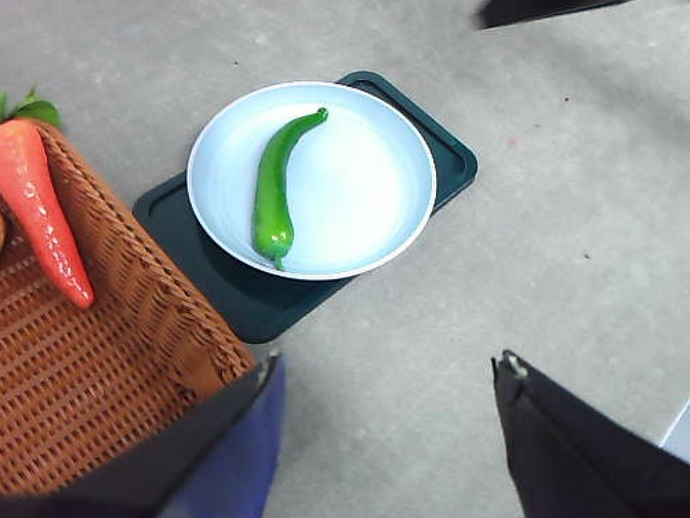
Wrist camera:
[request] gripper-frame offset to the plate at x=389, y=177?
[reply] left 0.2 inches; down 2.6 inches; forward 17.1 inches
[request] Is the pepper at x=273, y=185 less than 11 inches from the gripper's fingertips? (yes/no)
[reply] no
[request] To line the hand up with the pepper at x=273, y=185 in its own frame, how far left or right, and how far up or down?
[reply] left 3.8 inches; down 2.4 inches
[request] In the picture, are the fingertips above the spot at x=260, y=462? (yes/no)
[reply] yes
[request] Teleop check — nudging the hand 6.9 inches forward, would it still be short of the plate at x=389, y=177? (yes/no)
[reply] yes
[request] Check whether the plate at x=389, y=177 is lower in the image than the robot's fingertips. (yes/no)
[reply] no
